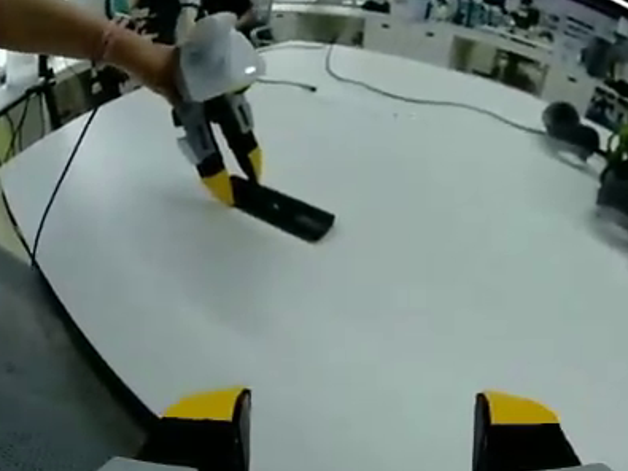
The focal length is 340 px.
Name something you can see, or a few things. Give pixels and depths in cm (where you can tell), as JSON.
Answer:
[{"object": "desk", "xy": [485, 280], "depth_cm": 30.4}, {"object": "remote control", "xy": [279, 209], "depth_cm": 37.1}, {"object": "dark cable", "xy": [406, 99]}]

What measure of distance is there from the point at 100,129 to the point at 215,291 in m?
0.543

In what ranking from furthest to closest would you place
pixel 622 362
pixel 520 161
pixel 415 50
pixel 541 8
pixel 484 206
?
pixel 541 8
pixel 415 50
pixel 520 161
pixel 484 206
pixel 622 362

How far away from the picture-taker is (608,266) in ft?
1.018

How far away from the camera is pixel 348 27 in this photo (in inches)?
112.29

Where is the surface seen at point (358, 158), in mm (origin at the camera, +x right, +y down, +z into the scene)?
(63, -112, 475)

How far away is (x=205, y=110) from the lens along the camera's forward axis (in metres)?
0.354

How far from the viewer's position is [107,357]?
23.8 centimetres

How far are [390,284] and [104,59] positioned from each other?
1.256ft

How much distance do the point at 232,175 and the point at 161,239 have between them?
121mm

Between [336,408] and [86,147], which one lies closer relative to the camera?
[336,408]

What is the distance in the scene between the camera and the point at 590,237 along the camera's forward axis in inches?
13.83

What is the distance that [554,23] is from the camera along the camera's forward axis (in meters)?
2.940

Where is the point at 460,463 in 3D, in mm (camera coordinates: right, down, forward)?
(95, 161, 178)

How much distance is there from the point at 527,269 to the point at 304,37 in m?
3.300

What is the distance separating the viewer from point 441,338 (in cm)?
25.9

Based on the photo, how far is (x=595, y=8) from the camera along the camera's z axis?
95.46 inches

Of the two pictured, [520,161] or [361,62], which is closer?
[520,161]
